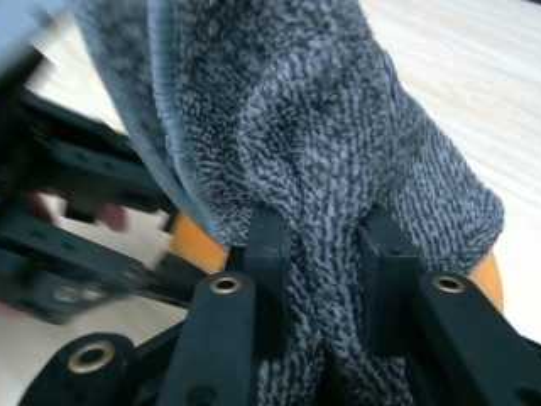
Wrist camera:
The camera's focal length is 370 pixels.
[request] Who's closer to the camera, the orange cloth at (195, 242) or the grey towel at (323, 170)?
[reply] grey towel
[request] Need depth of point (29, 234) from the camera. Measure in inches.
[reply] 5.3
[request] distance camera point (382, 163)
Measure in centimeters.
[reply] 8.6
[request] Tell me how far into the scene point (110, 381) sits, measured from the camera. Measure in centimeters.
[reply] 5.3
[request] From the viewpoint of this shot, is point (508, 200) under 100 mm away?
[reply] Nope.
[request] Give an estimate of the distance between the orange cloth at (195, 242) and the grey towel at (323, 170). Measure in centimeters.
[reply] 8.4
